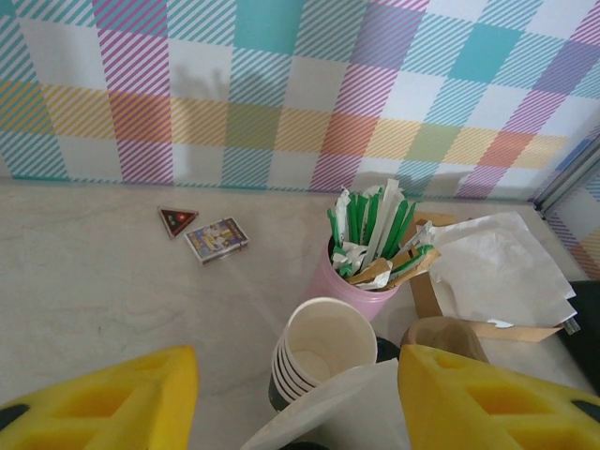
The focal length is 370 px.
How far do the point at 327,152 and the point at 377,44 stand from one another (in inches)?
8.04

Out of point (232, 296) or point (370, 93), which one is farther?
point (370, 93)

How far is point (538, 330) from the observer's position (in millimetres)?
563

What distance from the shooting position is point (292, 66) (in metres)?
0.551

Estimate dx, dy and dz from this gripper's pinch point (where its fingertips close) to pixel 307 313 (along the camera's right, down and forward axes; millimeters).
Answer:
(12, 54, 282)

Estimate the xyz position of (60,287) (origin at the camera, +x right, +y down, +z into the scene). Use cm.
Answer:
(-32.0, 8.3, 49.9)

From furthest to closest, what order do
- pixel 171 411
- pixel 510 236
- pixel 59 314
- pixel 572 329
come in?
pixel 510 236 > pixel 572 329 > pixel 59 314 > pixel 171 411

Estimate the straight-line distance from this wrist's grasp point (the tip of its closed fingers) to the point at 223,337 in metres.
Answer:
0.437

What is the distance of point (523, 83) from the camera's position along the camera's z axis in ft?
2.097

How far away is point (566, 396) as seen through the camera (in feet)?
0.214

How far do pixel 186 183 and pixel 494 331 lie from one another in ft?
1.906

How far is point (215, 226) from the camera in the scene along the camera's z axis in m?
0.600

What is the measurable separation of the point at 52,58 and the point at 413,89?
0.540 meters

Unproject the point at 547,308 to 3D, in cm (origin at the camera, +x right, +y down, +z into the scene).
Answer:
(40.6, 13.2, 58.4)

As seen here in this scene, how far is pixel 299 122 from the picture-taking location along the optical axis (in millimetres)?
628

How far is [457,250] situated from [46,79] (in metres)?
0.704

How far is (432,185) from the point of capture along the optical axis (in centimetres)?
80.2

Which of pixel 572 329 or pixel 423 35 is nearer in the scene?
pixel 423 35

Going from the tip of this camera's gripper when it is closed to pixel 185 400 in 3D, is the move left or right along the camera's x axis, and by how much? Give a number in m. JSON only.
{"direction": "left", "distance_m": 0.026}

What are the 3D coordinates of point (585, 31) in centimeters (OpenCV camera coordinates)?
(46.1, -30.9, 58.0)

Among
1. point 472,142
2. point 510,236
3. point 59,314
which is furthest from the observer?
point 472,142

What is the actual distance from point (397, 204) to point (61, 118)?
511mm

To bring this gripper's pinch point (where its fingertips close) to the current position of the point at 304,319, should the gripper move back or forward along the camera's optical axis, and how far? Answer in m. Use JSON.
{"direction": "forward", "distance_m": 0.288}

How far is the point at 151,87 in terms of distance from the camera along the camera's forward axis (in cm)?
54.1

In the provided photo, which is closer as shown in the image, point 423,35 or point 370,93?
point 423,35

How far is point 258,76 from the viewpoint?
554mm

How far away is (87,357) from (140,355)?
61 mm
